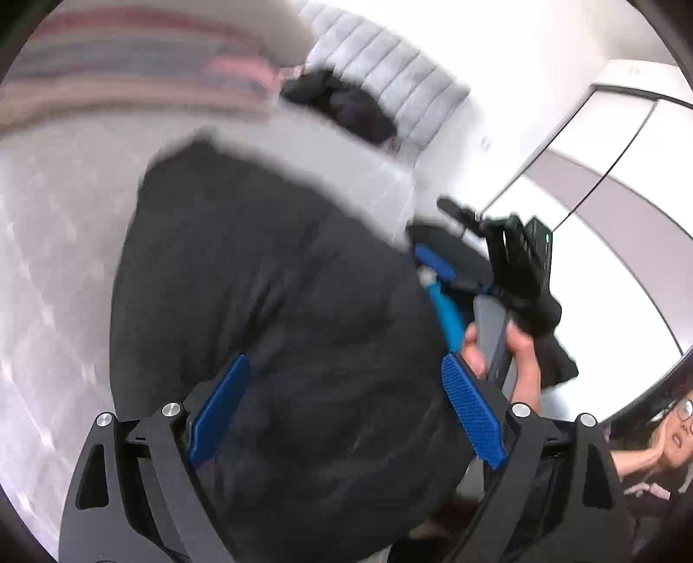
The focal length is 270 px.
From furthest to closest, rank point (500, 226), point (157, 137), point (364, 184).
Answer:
1. point (364, 184)
2. point (157, 137)
3. point (500, 226)

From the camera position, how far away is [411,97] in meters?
1.28

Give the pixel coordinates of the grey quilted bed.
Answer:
(56, 242)

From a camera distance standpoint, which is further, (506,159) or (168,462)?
(506,159)

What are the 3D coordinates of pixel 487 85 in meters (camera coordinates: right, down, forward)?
(0.945, -1.291, 1.209)

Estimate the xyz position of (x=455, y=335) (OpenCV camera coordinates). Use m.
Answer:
(0.195, 0.094, 0.433)

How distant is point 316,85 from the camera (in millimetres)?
928

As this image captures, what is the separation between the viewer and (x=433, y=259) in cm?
30.2

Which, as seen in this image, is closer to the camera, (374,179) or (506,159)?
(374,179)

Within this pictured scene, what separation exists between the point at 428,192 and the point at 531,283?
174.6 centimetres

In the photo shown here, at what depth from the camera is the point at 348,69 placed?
128.4 cm

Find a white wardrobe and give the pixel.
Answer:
(606, 208)

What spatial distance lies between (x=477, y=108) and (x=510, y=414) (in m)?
1.91

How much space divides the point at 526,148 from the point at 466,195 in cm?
61.3

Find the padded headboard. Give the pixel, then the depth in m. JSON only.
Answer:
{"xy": [381, 72], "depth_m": 1.243}

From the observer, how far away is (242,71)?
50.0cm

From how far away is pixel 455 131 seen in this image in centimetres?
143.5

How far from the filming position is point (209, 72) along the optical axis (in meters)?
0.45

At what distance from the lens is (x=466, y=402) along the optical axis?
87 millimetres

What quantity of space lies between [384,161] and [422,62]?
86.8cm

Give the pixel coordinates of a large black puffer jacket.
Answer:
(268, 277)
